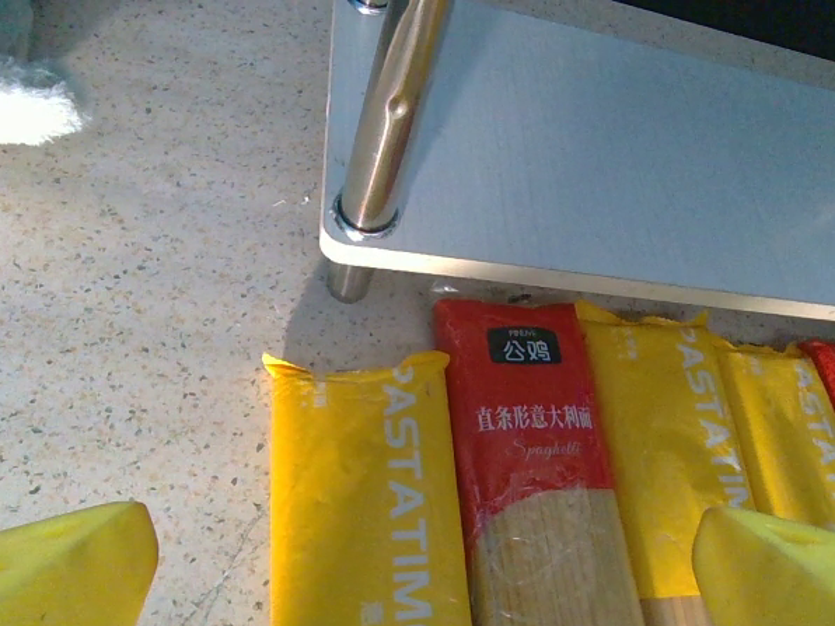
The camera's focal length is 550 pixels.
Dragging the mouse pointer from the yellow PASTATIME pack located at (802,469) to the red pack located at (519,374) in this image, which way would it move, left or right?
Left
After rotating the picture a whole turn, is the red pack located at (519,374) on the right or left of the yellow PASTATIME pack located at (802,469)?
Left
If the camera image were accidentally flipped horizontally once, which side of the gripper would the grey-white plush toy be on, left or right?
Right
